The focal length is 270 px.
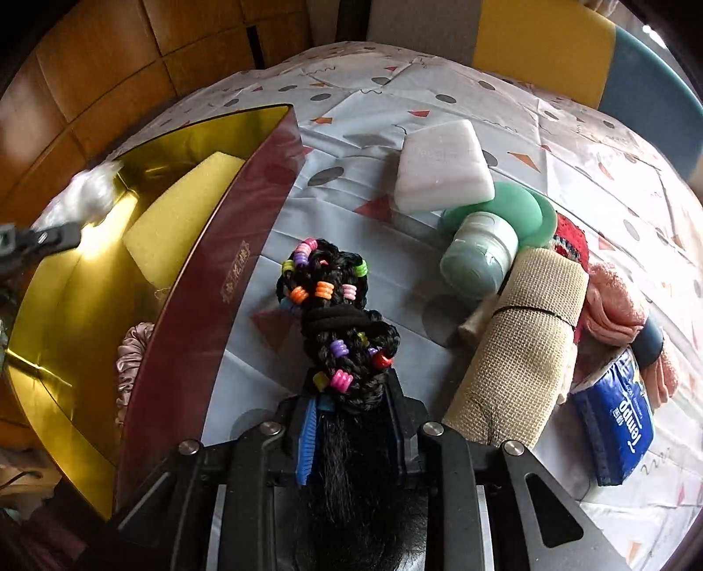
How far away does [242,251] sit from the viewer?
0.441 feet

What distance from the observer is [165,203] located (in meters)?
0.14

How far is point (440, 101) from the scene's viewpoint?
269mm

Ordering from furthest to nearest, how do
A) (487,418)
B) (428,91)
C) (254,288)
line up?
(428,91), (254,288), (487,418)

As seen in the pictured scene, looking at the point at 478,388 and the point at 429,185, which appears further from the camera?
the point at 429,185

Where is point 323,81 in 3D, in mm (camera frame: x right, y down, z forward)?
(-40, -347, 307)

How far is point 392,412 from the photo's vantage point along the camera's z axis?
0.09 meters

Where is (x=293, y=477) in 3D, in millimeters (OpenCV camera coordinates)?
(-16, 48, 64)

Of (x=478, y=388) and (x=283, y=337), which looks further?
(x=283, y=337)

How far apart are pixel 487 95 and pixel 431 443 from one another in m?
0.46

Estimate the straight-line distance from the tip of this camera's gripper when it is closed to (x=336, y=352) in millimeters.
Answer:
37

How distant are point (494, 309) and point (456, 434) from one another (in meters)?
0.07

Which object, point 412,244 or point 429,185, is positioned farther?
point 412,244

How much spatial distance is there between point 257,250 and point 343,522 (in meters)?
0.15

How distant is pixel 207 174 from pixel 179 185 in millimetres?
24

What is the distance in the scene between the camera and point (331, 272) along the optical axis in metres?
0.11

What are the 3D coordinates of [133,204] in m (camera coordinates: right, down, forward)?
(-0.256, -0.121, 0.226)

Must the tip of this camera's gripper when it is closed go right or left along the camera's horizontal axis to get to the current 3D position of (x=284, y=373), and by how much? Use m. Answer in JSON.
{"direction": "left", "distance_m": 0.033}

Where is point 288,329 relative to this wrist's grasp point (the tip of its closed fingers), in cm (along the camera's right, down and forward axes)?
(-3.3, -2.5, 0.6)

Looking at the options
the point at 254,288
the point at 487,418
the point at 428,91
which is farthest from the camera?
the point at 428,91

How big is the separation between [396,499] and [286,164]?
20.0 centimetres

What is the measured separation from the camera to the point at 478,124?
0.23 m

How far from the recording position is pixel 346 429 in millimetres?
97

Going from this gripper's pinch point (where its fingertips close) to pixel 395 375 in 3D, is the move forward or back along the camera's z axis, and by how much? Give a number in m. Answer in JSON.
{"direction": "back", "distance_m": 0.021}

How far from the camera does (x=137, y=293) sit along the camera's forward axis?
15.6 centimetres

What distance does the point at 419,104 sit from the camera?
255 millimetres

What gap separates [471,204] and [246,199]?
0.394 feet
